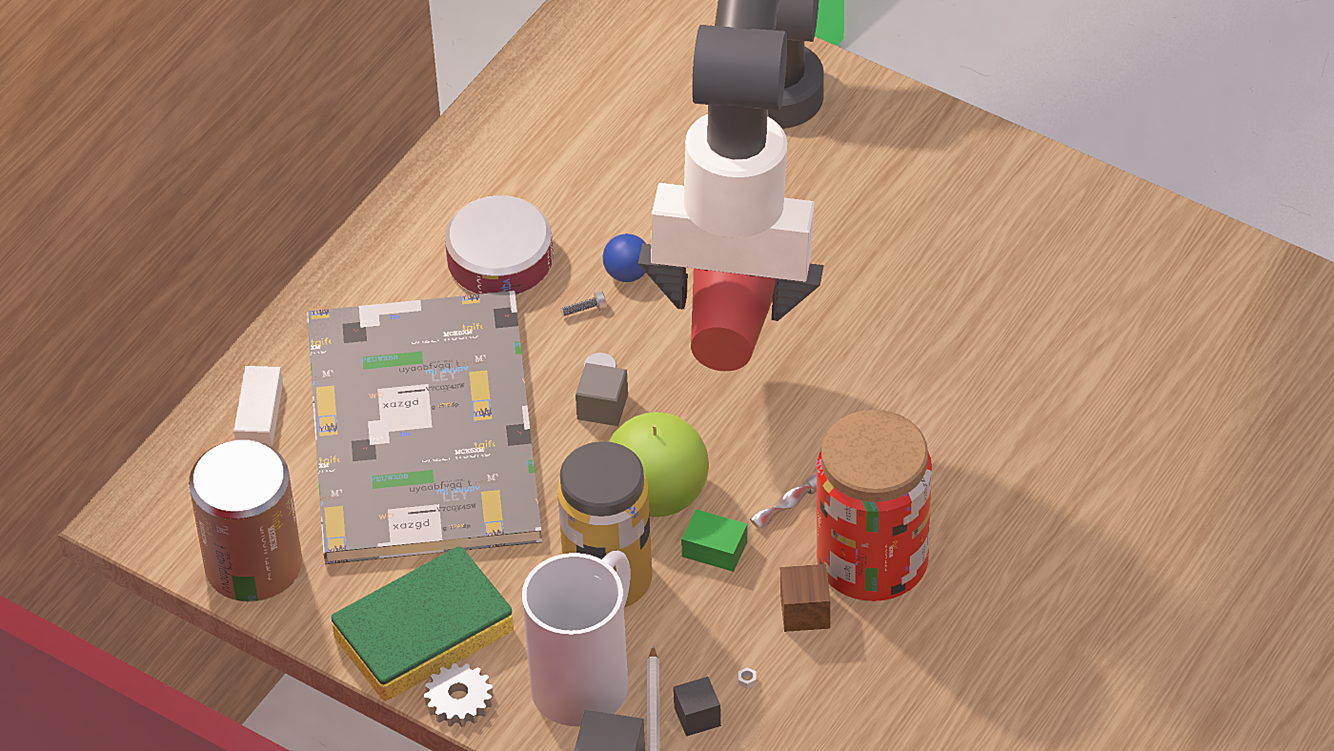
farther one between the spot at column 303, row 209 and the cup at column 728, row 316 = spot at column 303, row 209
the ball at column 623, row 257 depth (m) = 3.28
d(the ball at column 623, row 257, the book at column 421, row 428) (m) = 0.22
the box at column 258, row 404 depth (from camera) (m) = 3.21
